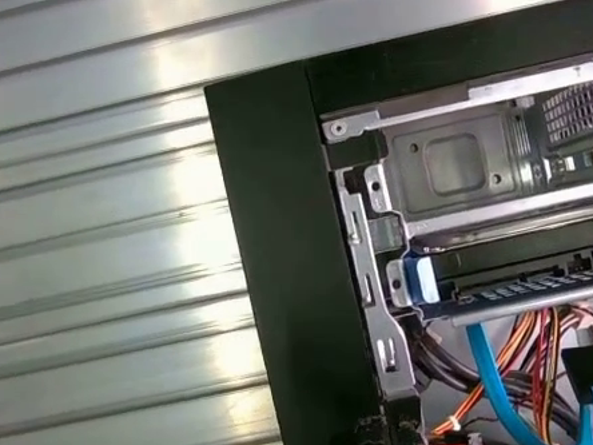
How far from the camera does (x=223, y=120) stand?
0.180 meters

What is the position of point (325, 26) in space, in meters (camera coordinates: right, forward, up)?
(0.019, 0.349, 0.130)

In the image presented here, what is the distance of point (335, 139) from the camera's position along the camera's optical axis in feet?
0.596

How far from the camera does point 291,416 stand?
179mm

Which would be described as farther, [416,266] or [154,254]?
[154,254]

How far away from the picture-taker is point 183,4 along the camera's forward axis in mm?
358

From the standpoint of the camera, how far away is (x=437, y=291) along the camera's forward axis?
19.2 cm

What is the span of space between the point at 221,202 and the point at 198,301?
0.068 metres

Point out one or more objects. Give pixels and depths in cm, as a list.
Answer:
- flat dark slab (516, 249): 19.0 cm

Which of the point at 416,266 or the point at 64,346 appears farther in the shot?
the point at 64,346

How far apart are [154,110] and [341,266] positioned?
233mm

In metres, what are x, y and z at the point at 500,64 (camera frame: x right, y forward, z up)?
(0.067, 0.169, 0.052)

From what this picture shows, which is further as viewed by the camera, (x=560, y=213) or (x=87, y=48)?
(x=87, y=48)

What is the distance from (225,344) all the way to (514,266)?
0.727 ft

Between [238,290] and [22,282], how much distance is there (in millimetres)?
149

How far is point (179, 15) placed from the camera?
0.359 metres

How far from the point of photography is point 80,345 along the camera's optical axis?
36.7cm

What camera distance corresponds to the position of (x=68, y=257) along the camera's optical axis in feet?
1.207
